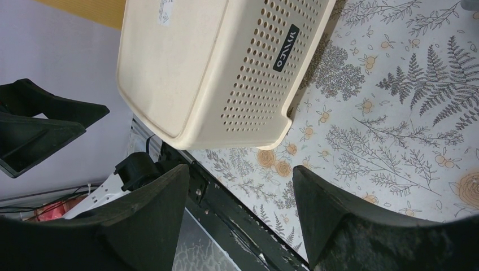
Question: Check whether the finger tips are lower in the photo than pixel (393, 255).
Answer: No.

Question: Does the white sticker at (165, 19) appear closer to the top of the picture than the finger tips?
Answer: Yes.

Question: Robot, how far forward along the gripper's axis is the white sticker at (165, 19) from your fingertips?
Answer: Approximately 23.4 centimetres.

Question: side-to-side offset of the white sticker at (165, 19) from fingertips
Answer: Roughly 9.8 centimetres left.

